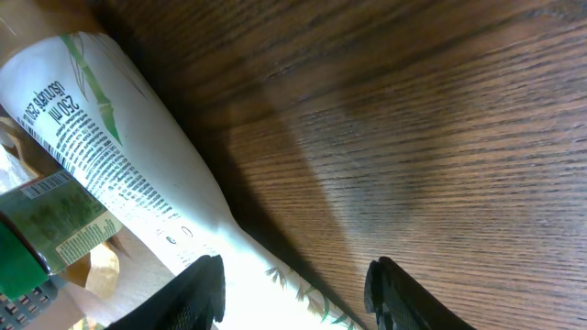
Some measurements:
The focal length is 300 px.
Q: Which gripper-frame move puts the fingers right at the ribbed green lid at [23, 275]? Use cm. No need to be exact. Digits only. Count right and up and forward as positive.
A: -17, -7, 7
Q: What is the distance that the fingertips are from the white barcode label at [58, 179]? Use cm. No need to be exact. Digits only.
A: 21
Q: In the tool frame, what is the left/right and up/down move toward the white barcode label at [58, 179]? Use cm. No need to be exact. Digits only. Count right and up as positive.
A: -17, -3
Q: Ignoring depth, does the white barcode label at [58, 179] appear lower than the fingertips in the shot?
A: no
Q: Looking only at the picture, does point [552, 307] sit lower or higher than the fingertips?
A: lower
